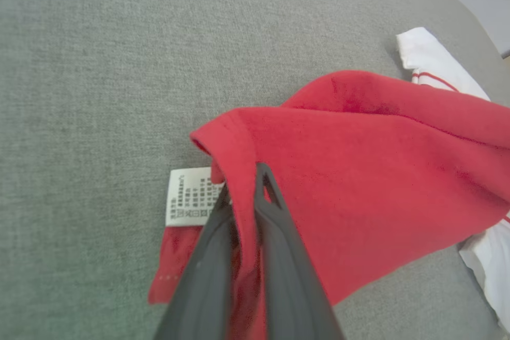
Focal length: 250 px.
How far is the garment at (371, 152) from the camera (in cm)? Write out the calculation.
True size ≈ 12.5 cm
Endpoints: (340, 71), (413, 259)
Size in the image = √((413 - 340)² + (259 - 71)²) = 202 px
Distance = focal length × true size / size in the image = 250 × 12.5 / 202 = 15.5 cm
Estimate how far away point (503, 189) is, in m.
0.176
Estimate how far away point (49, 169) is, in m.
0.099
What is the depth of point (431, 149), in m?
0.166
